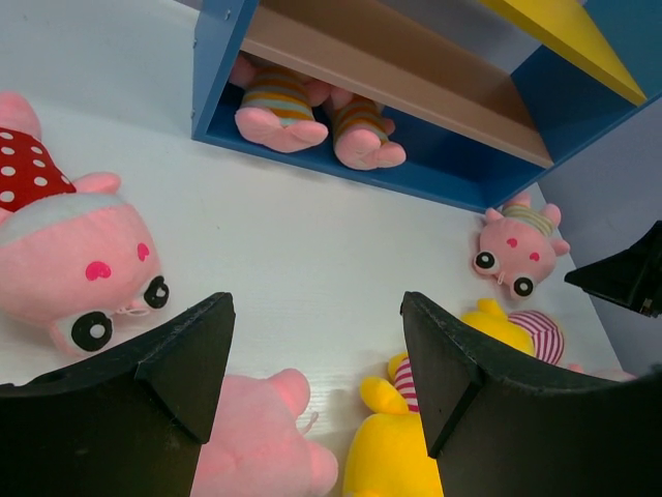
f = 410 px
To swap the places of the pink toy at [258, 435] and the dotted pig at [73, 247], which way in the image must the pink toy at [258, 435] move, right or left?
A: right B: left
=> B: left
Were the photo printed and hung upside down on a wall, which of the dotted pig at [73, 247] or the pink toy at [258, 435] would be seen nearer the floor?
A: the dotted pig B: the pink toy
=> A: the dotted pig
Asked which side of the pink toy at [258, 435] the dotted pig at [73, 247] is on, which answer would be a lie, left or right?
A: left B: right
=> B: right
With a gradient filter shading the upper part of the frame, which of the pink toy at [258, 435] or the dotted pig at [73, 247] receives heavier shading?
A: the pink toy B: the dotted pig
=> B: the dotted pig
